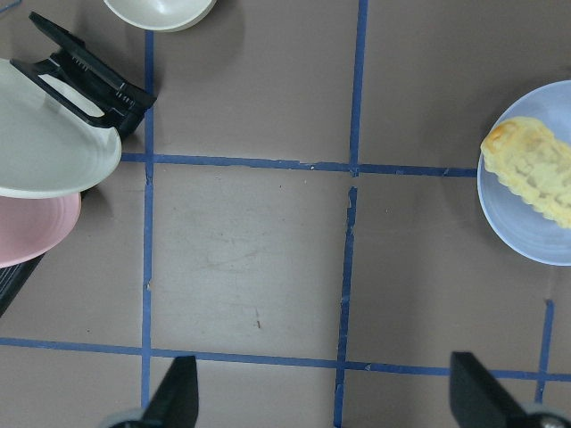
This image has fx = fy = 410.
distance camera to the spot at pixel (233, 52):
47.5 cm.
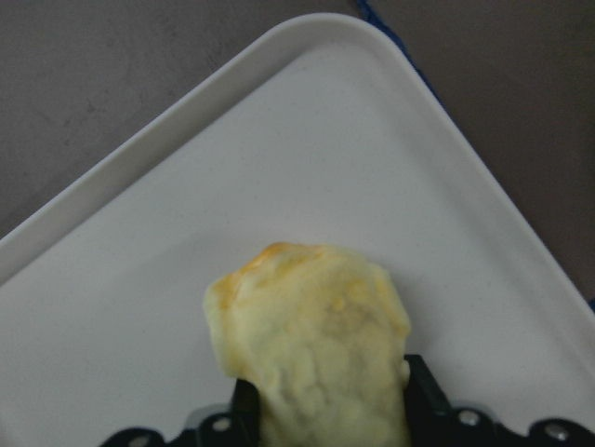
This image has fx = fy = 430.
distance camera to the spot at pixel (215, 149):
16.9 cm.
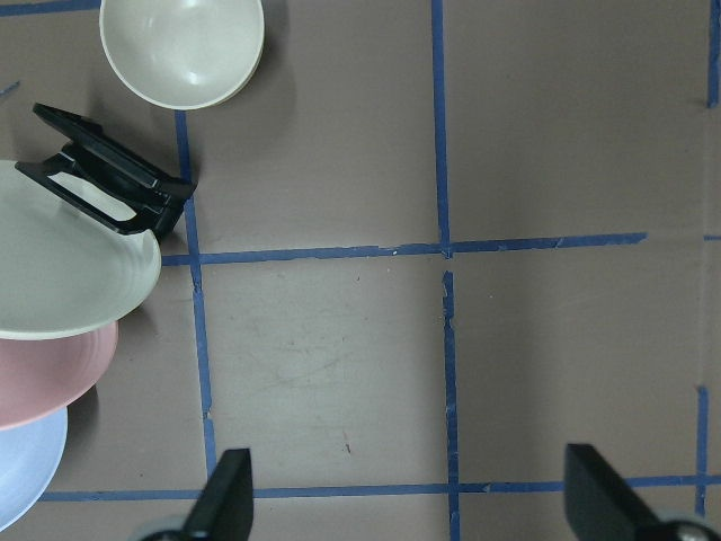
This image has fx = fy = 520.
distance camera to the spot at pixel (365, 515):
53.2 cm.
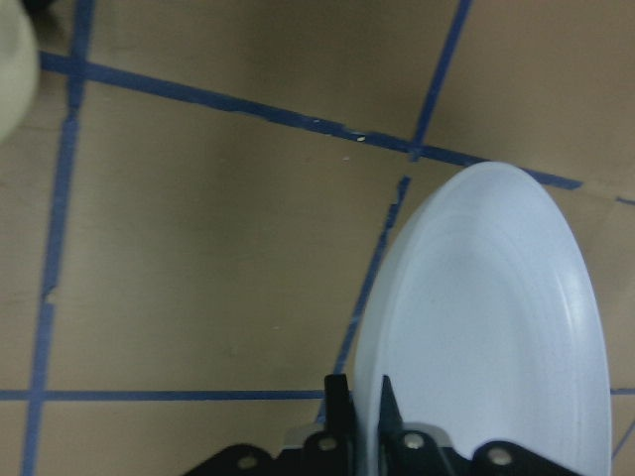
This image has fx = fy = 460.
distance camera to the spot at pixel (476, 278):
23.9 cm.
